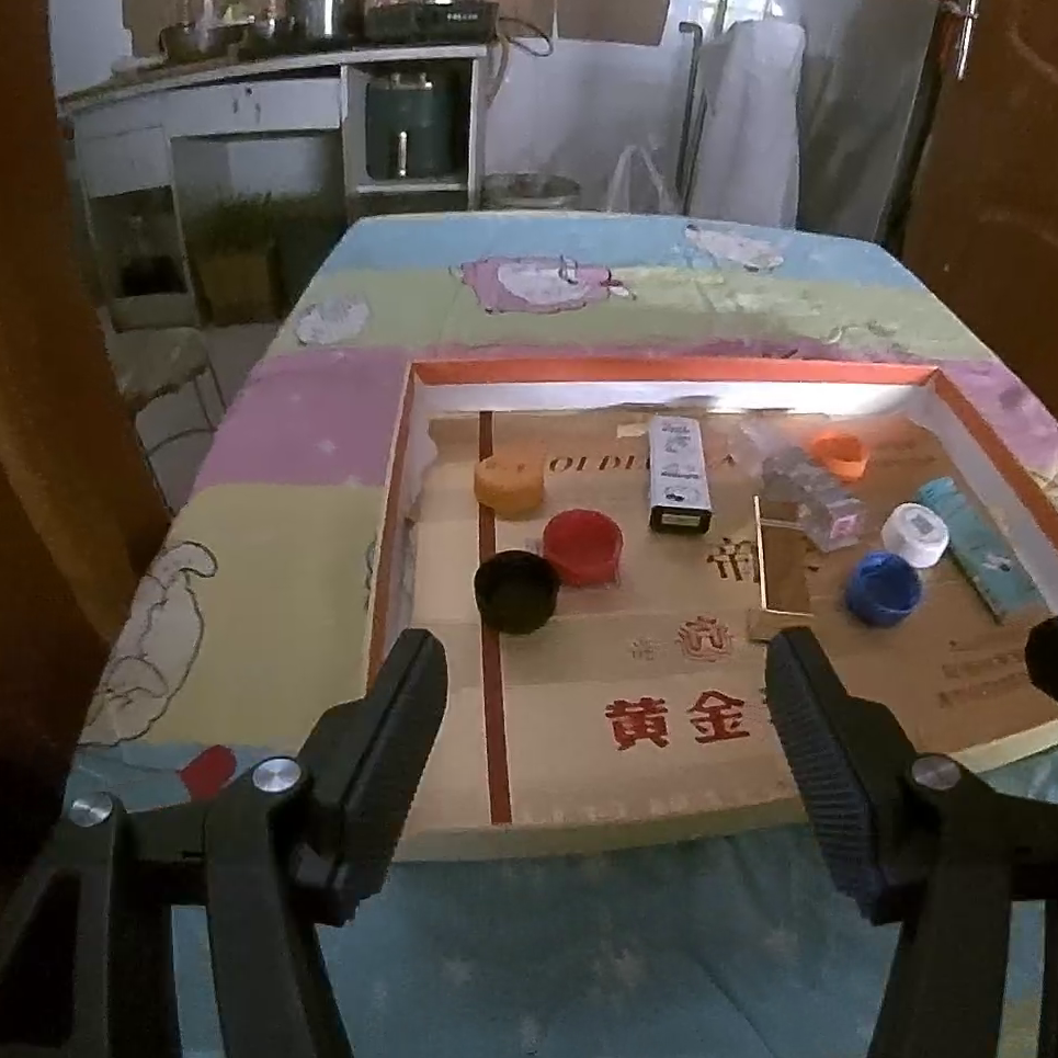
<question>Test: the red cap at column 584, row 543 width greater than 2 cm? Return a boolean.</question>
<answer>True</answer>
<question>Depth of the red cap at column 584, row 543 from the viewer? Measure in cm.</question>
<answer>25.3 cm.</answer>
<question>Compute the depth of the white cap at column 913, row 533 in camera coordinates. Measure in cm.</question>
<answer>27.4 cm.</answer>
